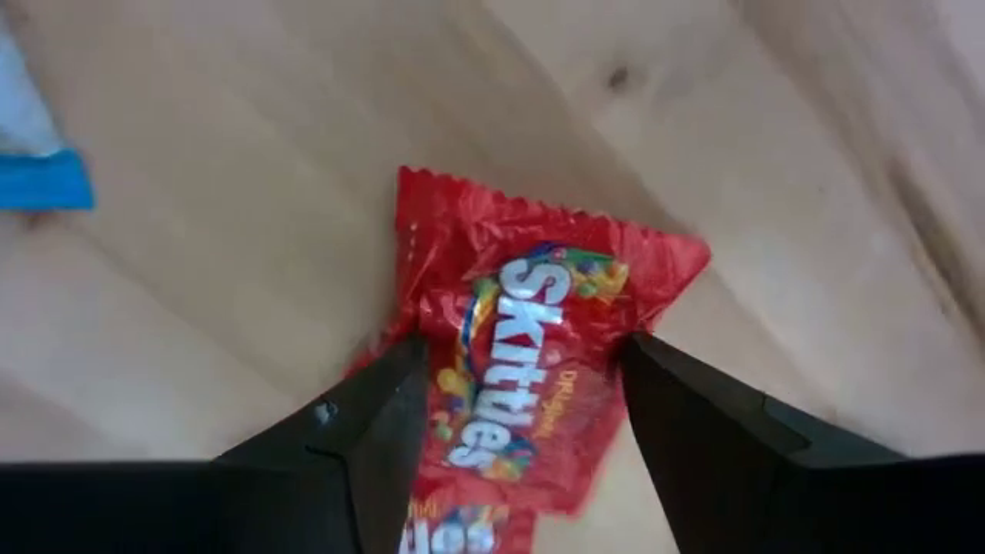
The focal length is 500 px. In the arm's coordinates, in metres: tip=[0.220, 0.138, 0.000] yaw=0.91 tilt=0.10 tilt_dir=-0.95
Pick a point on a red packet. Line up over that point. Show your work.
Red packet: pixel (522, 371)
Going straight down, the gripper lands at: (539, 359)
Error right in the picture ≈ -0.004 m
Error up in the picture ≈ -0.003 m
Picture right, in the arm's axes = (cos(yaw), sin(yaw)) = (cos(0.91), sin(0.91)) = (0.614, 0.790)
Picture up, in the arm's axes = (-sin(yaw), cos(yaw)) = (-0.790, 0.614)
Move = error right * picture right + error up * picture up = -0.004 * (0.614, 0.790) + (-0.003) * (-0.790, 0.614) = (0.000, -0.005) m
Target = tip + move = (0.220, 0.138) + (0.000, -0.005) = (0.220, 0.133) m
Length of the move = sqrt(0.000^2 + (-0.005)^2) = 0.005 m
Lined up already (within 0.02 m)? 0.005 < 0.02, so yes
